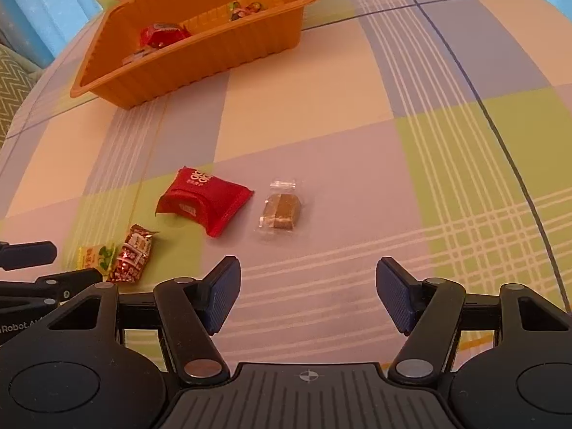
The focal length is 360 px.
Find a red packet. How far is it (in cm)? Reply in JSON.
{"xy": [208, 200], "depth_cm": 23.0}
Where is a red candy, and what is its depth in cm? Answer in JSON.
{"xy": [160, 34], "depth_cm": 38.3}
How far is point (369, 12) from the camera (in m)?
0.37
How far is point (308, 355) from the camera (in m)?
0.17
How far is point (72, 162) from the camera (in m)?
0.34
